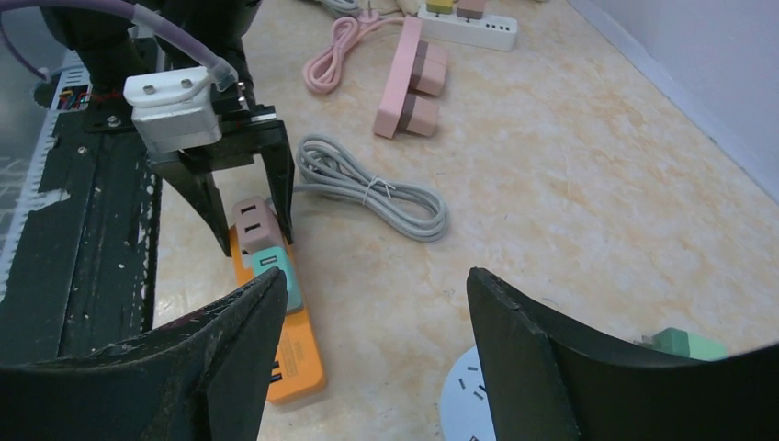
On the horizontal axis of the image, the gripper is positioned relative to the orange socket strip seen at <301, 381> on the right.
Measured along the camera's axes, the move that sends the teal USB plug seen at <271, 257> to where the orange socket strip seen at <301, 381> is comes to 2.4 cm right, 8.8 cm down and 1.0 cm back.
